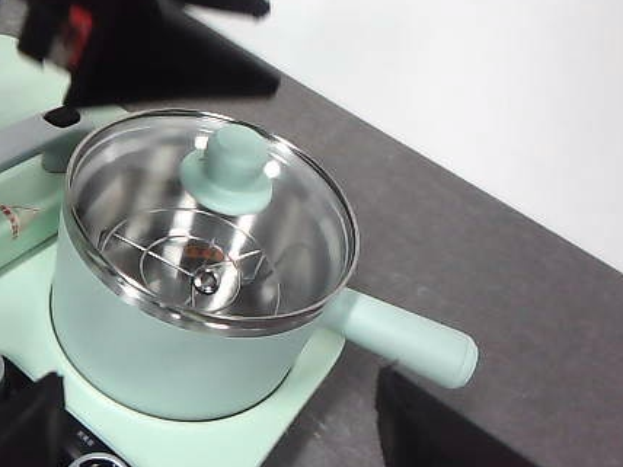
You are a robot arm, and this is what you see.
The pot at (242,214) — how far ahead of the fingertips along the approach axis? Close to 19.8 centimeters.
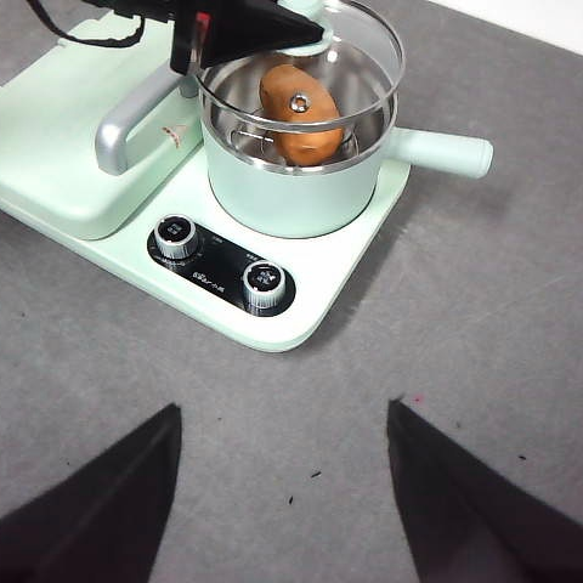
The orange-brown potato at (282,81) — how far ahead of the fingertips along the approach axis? Close to 36.5 centimeters.
